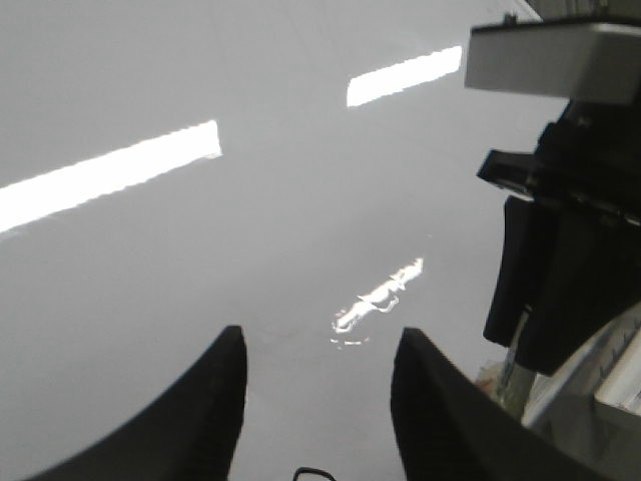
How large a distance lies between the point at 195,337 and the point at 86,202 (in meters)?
0.116

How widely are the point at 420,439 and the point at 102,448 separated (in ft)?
0.180

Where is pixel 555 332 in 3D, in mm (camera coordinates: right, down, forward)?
(100, 48, 212)

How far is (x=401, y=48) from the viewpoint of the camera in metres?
0.560

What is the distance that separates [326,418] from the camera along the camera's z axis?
0.333m

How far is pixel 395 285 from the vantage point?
1.340 feet

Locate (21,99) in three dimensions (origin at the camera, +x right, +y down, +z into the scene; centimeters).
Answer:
(-20.9, -8.4, 34.8)

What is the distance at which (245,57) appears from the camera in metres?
0.453

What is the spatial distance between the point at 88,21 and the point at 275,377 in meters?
0.315

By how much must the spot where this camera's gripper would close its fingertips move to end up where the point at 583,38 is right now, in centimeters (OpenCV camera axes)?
(8.1, -8.9, 3.7)

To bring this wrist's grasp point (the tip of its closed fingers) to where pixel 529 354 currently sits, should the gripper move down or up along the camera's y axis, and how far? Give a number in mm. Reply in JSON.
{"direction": "down", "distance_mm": 25}

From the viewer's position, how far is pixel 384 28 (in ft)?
1.852

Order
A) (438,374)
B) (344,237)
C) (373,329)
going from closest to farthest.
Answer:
(438,374), (373,329), (344,237)

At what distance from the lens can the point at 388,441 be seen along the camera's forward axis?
1.128 ft

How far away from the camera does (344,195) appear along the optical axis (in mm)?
429

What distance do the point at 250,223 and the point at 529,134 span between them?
1.270 feet

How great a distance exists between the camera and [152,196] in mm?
354

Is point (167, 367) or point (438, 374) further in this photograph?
point (167, 367)

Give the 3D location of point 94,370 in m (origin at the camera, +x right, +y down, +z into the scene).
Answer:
(-0.132, 0.087, 0.289)

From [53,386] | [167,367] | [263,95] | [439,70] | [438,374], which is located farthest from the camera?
[439,70]

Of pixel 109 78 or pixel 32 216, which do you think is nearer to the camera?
pixel 32 216

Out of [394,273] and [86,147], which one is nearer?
[86,147]

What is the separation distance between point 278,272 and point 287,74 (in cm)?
20.1

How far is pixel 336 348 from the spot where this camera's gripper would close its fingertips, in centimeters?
25.1

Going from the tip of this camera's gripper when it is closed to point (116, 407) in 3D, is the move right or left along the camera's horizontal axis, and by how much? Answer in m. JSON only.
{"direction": "left", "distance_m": 0.116}

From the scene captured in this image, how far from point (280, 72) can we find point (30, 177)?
23.3 cm

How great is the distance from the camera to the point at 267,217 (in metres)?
0.386
